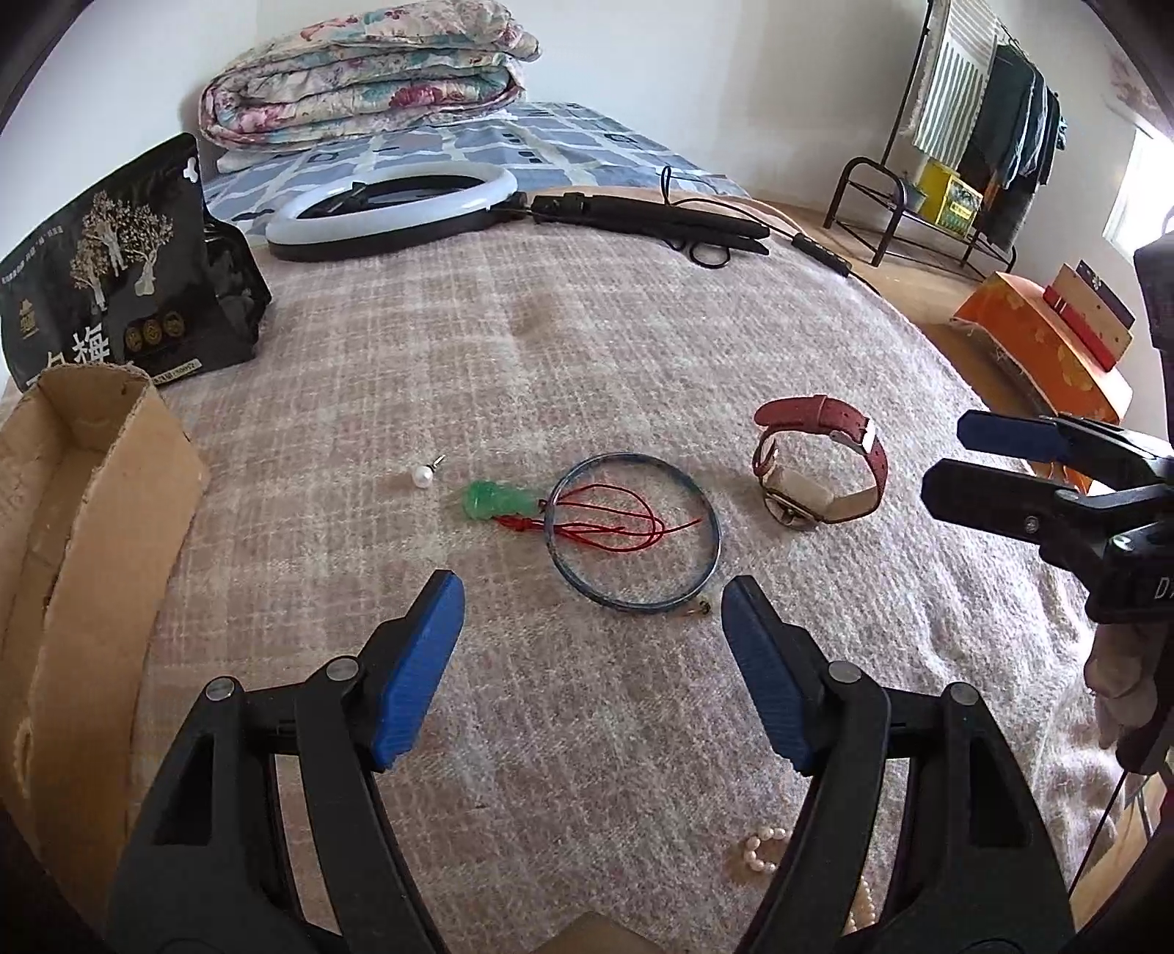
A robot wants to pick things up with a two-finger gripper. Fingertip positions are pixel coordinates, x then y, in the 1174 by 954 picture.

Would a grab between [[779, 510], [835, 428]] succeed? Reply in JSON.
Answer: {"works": true}

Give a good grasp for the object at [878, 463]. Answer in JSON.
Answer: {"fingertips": [[732, 408], [889, 525]]}

